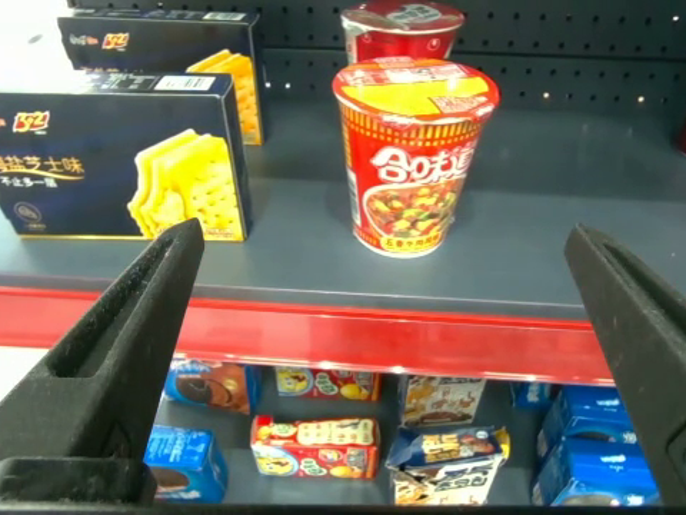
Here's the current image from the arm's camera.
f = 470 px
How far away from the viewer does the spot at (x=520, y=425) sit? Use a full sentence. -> In camera coordinates, the spot at (x=520, y=425) has a depth of 621 millimetres.
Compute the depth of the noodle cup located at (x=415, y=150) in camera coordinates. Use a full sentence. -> Relative to the camera, the noodle cup located at (x=415, y=150) sits at a depth of 238 millimetres.
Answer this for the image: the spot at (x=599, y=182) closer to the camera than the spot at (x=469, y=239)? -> no
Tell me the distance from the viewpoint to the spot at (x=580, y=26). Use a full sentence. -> The camera depth at the spot at (x=580, y=26) is 418 millimetres.
